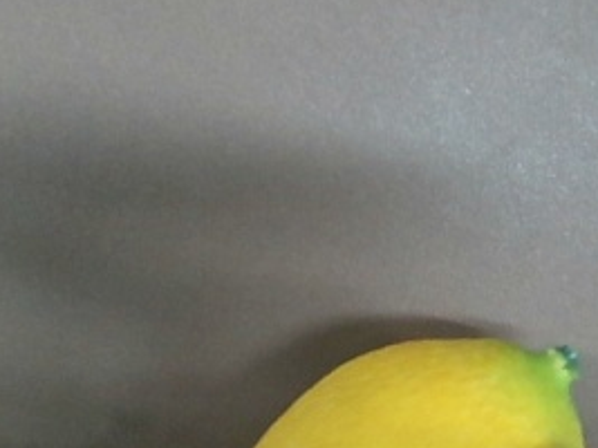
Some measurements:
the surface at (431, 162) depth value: 19.0cm
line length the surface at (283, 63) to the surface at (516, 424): 9.0cm
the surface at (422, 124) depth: 19.0cm
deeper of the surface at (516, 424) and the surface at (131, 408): the surface at (131, 408)
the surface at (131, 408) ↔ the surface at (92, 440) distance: 1.1cm
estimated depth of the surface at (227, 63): 19.2cm
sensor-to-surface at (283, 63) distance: 19.1cm
